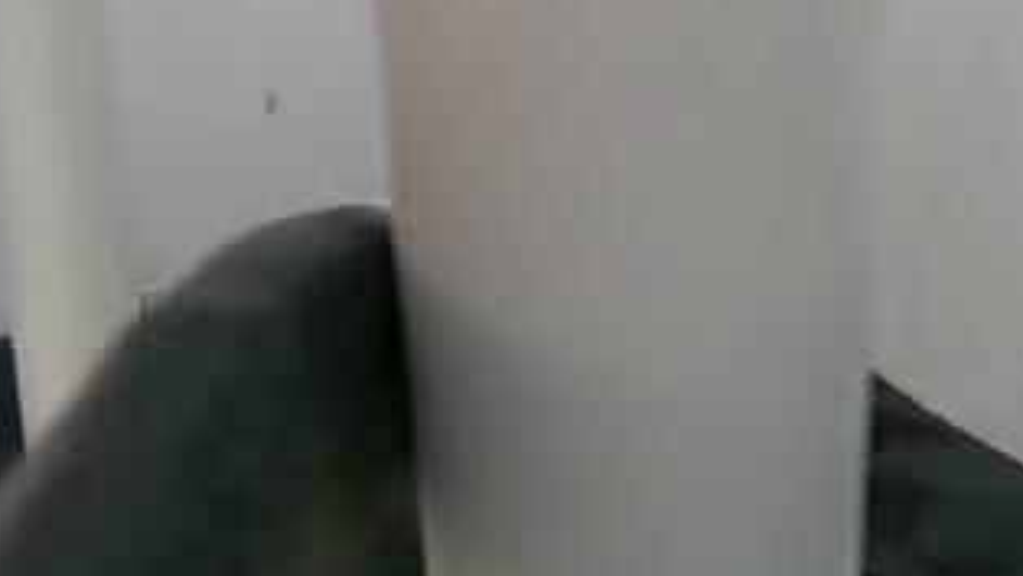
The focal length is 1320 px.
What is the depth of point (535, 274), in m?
0.081
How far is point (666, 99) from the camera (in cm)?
7.6
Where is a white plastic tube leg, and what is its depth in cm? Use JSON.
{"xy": [610, 63], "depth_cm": 7.6}
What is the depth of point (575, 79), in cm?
7.7
